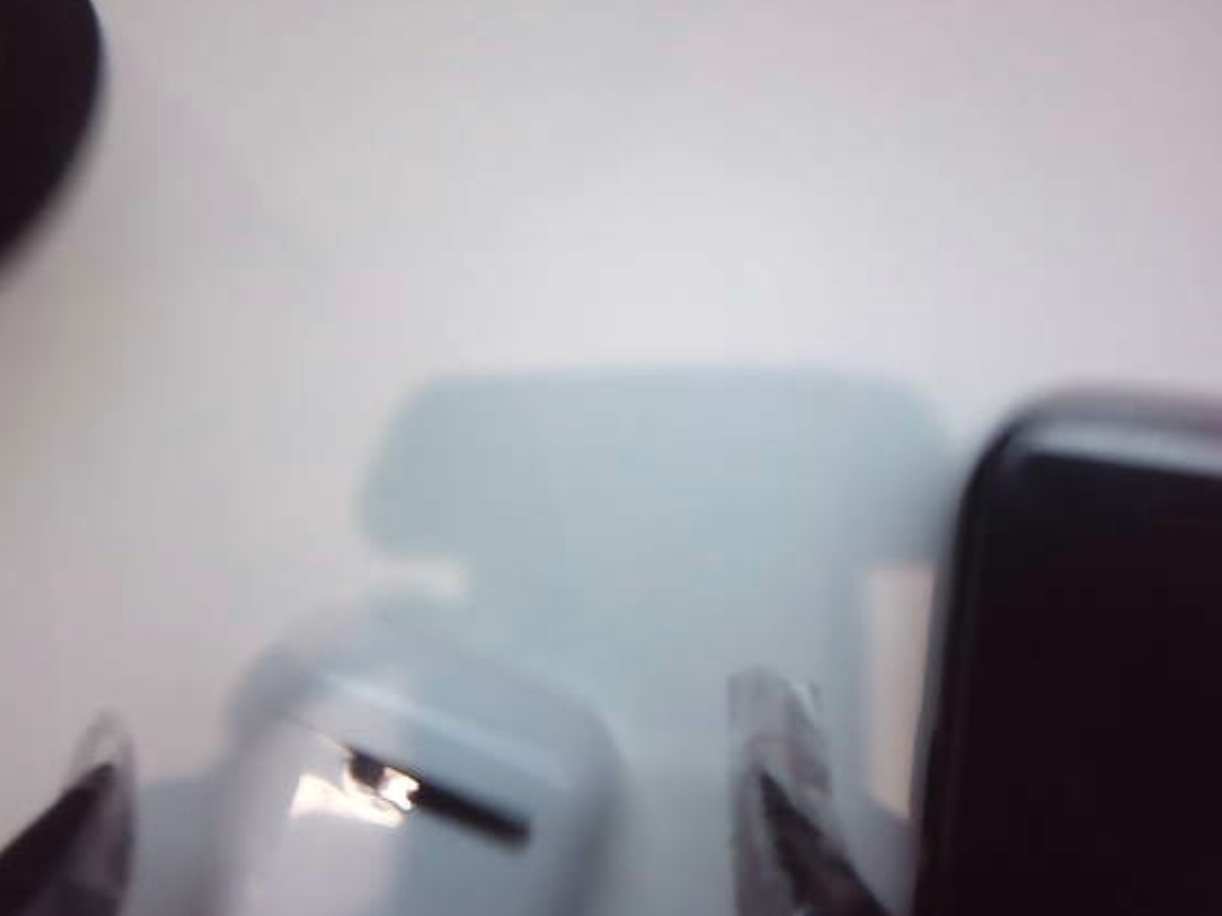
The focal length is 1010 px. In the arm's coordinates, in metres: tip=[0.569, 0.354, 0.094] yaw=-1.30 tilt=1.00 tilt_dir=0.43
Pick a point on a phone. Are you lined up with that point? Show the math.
Phone: at (1087, 682)
Spot straight below the gripper: (512, 799)
Gap right in the picture ≈ 0.067 m
Gap up in the picture ≈ 0.015 m
Picture right, in the arm's axes = (cos(yaw), sin(yaw)) = (cos(-1.30), sin(-1.30)) = (0.267, -0.964)
Picture up, in the arm's axes = (-sin(yaw), cos(yaw)) = (0.964, 0.267)
Move = gap right · picture right + gap up · picture up = 0.067 · (0.267, -0.964) + 0.015 · (0.964, 0.267) = (0.032, -0.061) m
New position = tip + move = (0.569, 0.354) + (0.032, -0.061) = (0.601, 0.293) m
Length of the move = √(0.032² + (-0.061)²) = 0.069 m
Lined up (within 0.02 m)? 0.069 ≥ 0.02, so no
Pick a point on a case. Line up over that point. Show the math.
Case: at (426, 768)
Spot straight below the gripper: (512, 799)
Gap right in the picture ≈ -0.011 m
Gap up in the picture ≈ 0.004 m
Picture right, in the arm's axes = (cos(yaw), sin(yaw)) = (cos(-1.30), sin(-1.30)) = (0.267, -0.964)
Picture up, in the arm's axes = (-sin(yaw), cos(yaw)) = (0.964, 0.267)
Move = gap right · picture right + gap up · picture up = -0.011 · (0.267, -0.964) + 0.004 · (0.964, 0.267) = (0.001, 0.012) m
New position = tip + move = (0.569, 0.354) + (0.001, 0.012) = (0.570, 0.366) m
Length of the move = √(0.001² + 0.012²) = 0.012 m
Lined up already (within 0.02 m)? 0.012 < 0.02, so yes
